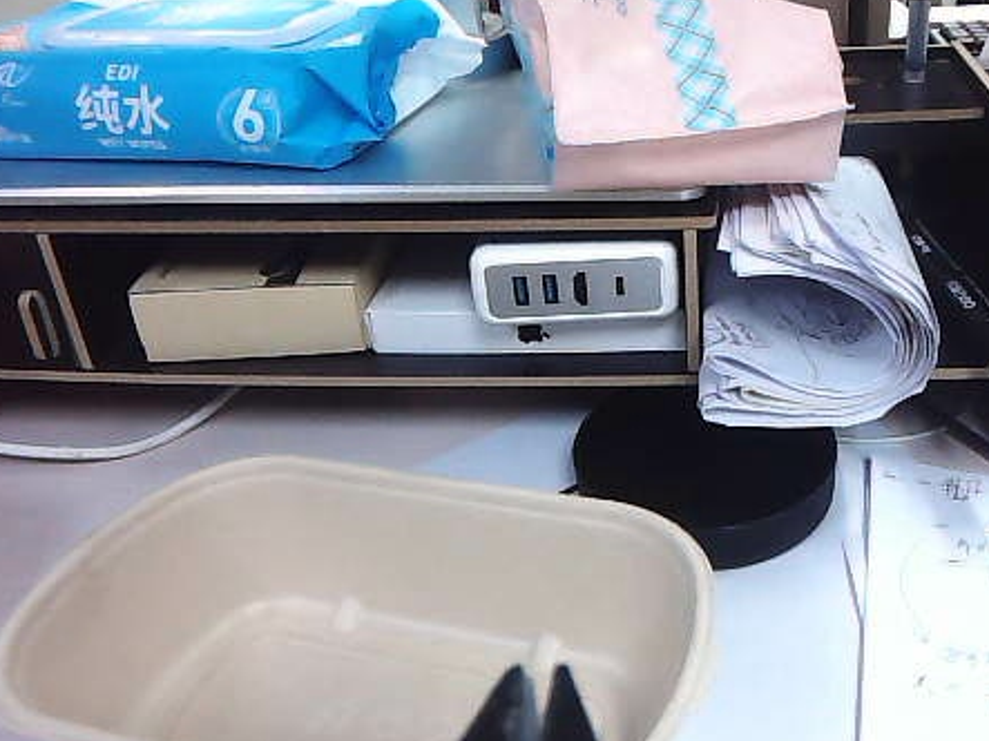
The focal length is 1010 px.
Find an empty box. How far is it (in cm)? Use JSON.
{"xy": [360, 480], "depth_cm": 32.8}
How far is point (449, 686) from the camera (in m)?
0.309
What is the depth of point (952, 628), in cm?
32.3
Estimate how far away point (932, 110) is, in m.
0.420
